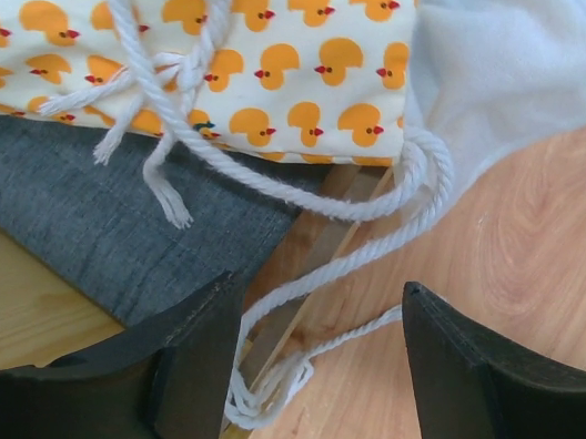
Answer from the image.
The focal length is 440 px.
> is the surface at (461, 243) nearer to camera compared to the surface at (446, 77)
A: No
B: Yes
A
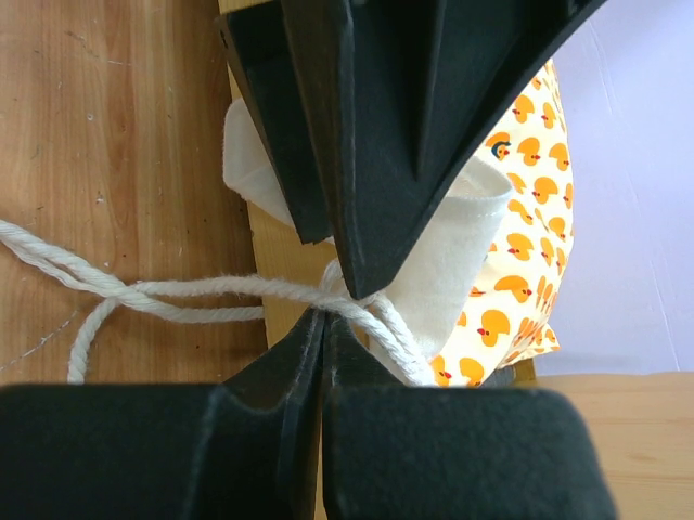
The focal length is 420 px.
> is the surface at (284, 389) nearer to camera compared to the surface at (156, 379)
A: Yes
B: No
A
